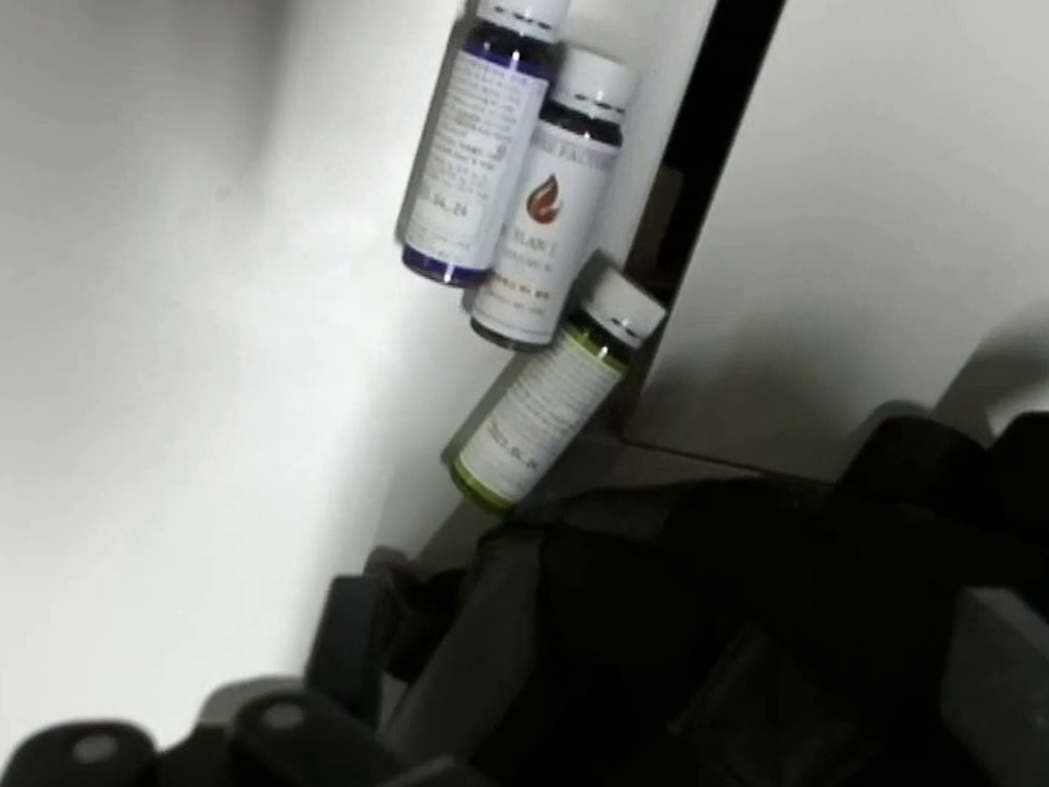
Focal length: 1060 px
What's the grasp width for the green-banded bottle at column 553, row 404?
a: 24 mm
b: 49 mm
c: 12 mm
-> a
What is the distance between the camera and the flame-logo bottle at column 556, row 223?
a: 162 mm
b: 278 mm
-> b
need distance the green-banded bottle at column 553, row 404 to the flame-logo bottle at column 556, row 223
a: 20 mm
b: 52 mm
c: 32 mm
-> b
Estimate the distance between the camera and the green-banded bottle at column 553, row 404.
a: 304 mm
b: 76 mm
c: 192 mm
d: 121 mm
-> a
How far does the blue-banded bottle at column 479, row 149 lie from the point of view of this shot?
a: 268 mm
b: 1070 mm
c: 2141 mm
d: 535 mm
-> a
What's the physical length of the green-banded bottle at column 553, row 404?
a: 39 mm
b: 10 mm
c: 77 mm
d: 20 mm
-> c
